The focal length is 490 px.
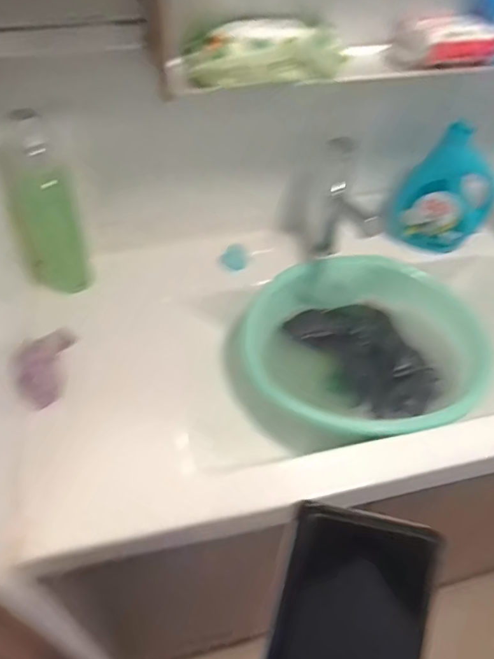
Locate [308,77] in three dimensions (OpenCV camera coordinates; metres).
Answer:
(0.080, -0.328, 0.629)

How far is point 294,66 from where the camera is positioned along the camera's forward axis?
2.008 feet

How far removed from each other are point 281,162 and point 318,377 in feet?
1.263

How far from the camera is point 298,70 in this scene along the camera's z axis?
0.619 m

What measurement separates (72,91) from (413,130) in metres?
0.593

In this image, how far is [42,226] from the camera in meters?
0.720

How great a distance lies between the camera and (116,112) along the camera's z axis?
2.263 feet

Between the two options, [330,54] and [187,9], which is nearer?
[330,54]

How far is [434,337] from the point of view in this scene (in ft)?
2.637

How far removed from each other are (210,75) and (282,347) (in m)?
0.461

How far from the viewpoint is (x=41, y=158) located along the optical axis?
666 millimetres

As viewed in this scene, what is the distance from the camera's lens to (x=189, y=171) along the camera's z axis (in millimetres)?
802

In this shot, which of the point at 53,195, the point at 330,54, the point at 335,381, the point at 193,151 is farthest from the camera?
the point at 335,381

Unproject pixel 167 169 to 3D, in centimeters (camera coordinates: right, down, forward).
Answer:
(-12.9, -25.9, 78.3)

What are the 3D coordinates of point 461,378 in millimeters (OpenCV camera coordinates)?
(336, 76, 765)

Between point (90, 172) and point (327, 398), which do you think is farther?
point (327, 398)

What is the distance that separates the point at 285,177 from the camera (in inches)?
33.78

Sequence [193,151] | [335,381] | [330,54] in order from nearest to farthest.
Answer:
[330,54] → [193,151] → [335,381]

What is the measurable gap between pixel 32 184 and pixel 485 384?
73.2 centimetres

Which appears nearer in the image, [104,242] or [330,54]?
[330,54]

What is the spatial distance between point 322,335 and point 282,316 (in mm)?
82

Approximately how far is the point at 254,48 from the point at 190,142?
0.733ft

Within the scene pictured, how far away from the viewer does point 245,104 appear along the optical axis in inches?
30.41
